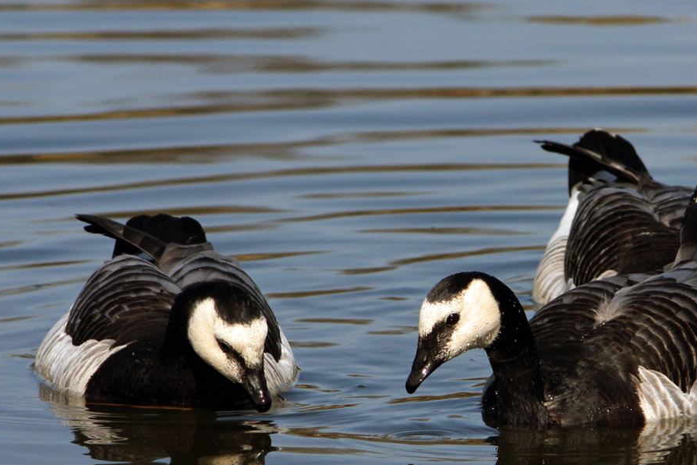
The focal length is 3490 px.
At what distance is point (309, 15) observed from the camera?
3876 cm

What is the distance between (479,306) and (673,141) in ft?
41.1

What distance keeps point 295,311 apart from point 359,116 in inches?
368

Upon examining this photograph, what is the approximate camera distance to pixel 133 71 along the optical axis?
34330 mm

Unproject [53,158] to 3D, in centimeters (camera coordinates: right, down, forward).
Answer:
(-244, -61, 2907)

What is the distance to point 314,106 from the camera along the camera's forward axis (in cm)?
3188

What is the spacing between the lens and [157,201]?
2649 cm

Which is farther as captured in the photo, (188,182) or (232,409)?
(188,182)

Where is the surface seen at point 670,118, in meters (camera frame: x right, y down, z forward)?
(2.83, -1.01, 30.74)

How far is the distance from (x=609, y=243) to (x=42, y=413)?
4494 millimetres

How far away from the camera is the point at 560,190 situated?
2837cm

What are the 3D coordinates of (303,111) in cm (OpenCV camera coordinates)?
(-40, -109, 3166)

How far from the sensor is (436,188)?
1080 inches

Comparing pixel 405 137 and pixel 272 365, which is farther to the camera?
pixel 405 137

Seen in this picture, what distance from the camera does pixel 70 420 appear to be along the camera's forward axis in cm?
1852

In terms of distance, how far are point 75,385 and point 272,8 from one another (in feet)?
67.0

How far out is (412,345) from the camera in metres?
20.5

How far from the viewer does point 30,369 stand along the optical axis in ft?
66.6

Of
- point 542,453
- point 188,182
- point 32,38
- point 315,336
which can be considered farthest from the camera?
point 32,38

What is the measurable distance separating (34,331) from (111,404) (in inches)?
101

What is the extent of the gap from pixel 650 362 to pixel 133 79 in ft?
52.3

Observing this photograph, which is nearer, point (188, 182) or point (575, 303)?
point (575, 303)

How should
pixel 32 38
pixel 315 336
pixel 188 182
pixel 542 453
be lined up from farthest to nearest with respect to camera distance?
pixel 32 38 > pixel 188 182 > pixel 315 336 > pixel 542 453
